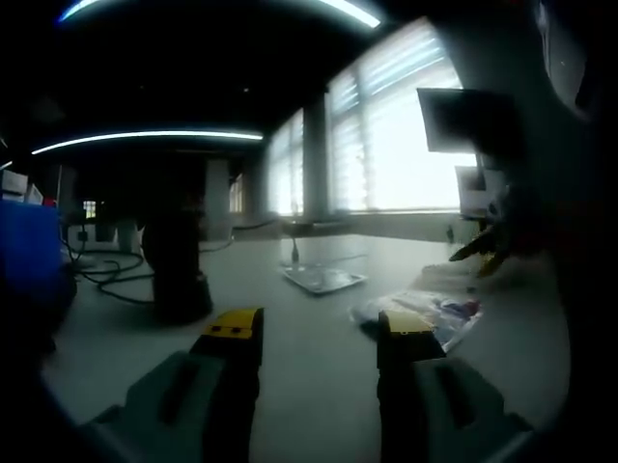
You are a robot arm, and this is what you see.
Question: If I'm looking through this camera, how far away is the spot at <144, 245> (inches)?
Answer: Seen from the camera, the spot at <144, 245> lies at a depth of 8.7 inches.

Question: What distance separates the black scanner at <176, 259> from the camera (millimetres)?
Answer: The z-distance from the camera to the black scanner at <176, 259> is 232 millimetres.

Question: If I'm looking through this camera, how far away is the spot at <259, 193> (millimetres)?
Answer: In camera coordinates, the spot at <259, 193> has a depth of 4686 millimetres.

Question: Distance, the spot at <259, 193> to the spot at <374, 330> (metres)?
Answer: The straight-line distance between the spot at <259, 193> and the spot at <374, 330> is 4.790 metres.

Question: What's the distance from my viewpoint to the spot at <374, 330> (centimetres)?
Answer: The spot at <374, 330> appears at a camera distance of 23.9 centimetres.

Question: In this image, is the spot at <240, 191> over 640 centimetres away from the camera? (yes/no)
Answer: no

